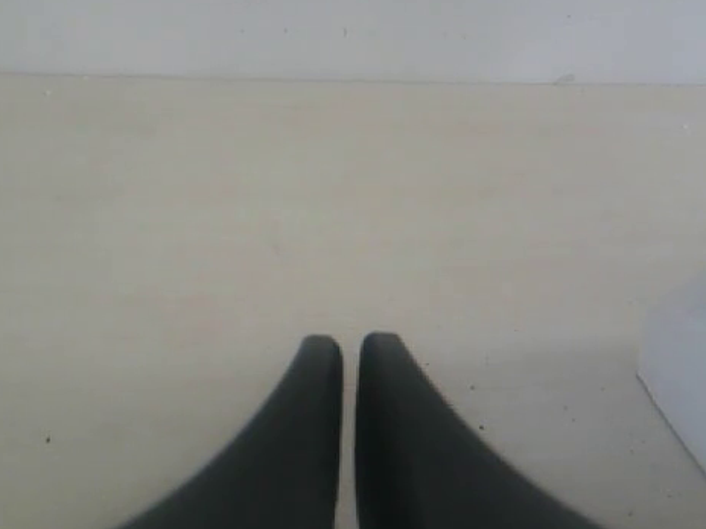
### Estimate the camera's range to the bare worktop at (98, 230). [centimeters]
47.0 centimeters

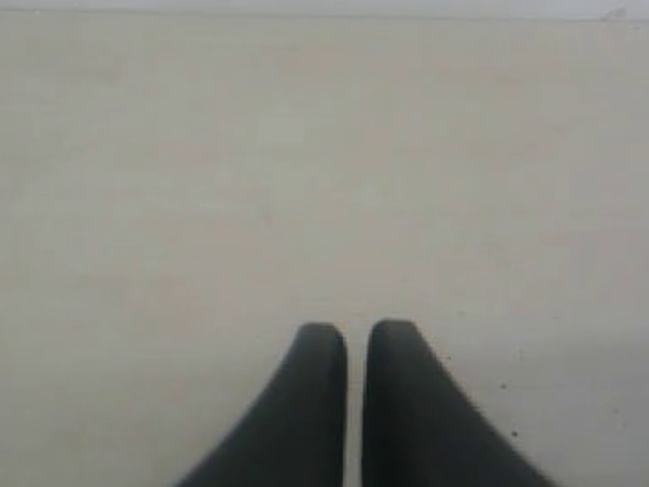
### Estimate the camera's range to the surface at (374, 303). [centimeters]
42.5 centimeters

